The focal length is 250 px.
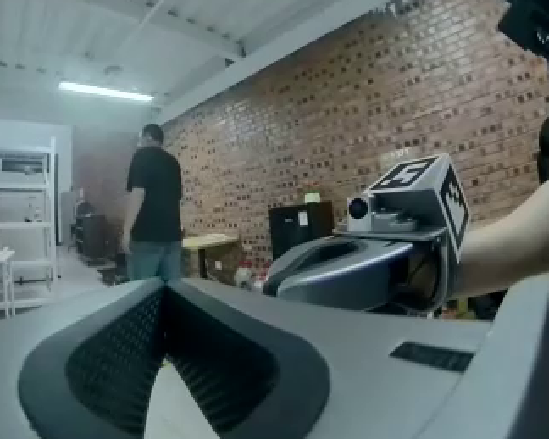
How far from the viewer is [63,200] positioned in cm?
582.3

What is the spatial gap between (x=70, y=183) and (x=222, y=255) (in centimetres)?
608.8

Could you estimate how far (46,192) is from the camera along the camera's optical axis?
2.152m

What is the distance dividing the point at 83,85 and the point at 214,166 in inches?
71.57

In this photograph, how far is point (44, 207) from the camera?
227.3 centimetres

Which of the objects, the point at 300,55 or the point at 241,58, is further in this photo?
the point at 241,58

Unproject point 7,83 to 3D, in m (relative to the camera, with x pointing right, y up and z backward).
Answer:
(-2.864, 1.387, -1.502)

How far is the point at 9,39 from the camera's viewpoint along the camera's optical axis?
111.6 cm

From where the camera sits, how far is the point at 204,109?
302.3 cm

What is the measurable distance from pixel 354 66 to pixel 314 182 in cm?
105.0

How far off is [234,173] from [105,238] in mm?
3453

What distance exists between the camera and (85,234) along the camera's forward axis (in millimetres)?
4172

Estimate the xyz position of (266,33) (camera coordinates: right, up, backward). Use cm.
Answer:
(6.8, 194.9, -237.1)

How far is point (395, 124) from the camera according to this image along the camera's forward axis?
6.546 feet

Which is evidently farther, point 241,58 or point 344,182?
point 241,58

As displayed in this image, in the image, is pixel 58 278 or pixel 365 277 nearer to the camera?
pixel 365 277

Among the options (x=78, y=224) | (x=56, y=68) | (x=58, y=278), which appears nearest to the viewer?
(x=56, y=68)

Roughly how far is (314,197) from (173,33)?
196.1cm

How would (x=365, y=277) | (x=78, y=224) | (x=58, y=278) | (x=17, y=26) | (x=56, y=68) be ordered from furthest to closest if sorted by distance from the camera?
1. (x=78, y=224)
2. (x=58, y=278)
3. (x=56, y=68)
4. (x=17, y=26)
5. (x=365, y=277)

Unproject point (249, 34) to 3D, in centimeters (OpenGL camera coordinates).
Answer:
(-12.3, 202.6, -244.8)

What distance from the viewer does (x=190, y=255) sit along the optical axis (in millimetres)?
3489

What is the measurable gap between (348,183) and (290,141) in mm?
663

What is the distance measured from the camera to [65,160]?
18.624 ft
